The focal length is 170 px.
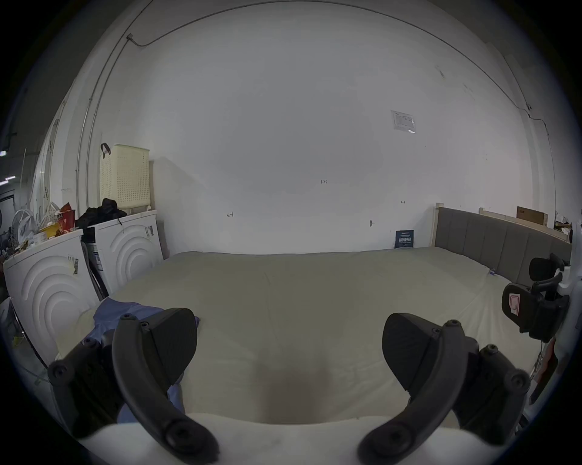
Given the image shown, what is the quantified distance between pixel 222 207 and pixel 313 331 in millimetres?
984

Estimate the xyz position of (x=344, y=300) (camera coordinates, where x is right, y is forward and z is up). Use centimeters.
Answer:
(19.1, 57.2, -24.4)

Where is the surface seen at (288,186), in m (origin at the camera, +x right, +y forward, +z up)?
(-0.018, 1.082, 0.302)

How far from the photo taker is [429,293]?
522 mm

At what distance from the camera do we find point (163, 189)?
1.10m

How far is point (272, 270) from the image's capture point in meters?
0.86

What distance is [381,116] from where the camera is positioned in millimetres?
953

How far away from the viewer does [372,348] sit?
347 millimetres

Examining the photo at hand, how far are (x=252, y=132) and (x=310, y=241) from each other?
84.2 cm

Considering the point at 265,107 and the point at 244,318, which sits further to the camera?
the point at 265,107

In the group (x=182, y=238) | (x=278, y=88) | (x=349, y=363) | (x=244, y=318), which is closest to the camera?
(x=349, y=363)

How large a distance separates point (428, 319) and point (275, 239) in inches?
38.15

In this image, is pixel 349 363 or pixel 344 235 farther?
pixel 344 235

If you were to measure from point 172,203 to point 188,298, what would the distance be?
2.944 feet

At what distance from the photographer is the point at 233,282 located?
2.399ft

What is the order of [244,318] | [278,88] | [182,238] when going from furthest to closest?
1. [182,238]
2. [278,88]
3. [244,318]

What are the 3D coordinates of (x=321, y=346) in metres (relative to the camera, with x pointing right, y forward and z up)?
(0.076, 0.377, -0.292)

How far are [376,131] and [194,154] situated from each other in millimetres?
1317

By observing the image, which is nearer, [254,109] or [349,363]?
[349,363]

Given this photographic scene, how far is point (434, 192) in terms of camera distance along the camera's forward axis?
1044 mm

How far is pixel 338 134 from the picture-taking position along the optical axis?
3.287ft

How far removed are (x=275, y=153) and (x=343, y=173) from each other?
1.521 ft

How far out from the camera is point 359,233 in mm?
1135
